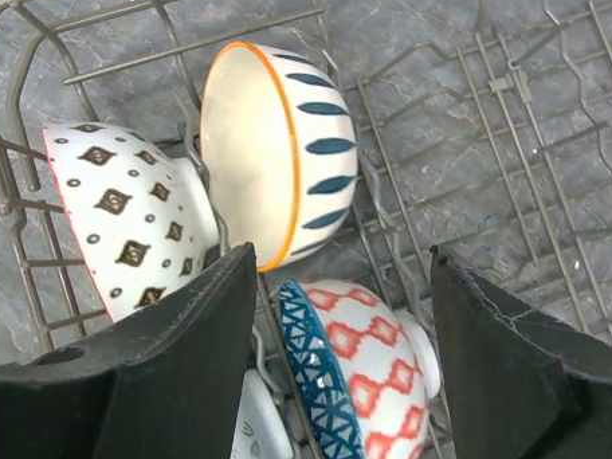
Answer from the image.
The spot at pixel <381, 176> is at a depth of 0.333 metres.
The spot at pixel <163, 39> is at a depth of 0.334 metres.
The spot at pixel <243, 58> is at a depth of 0.245 metres.
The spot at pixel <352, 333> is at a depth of 0.225 metres.
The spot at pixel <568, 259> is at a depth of 0.330 metres.
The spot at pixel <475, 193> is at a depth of 0.332 metres.
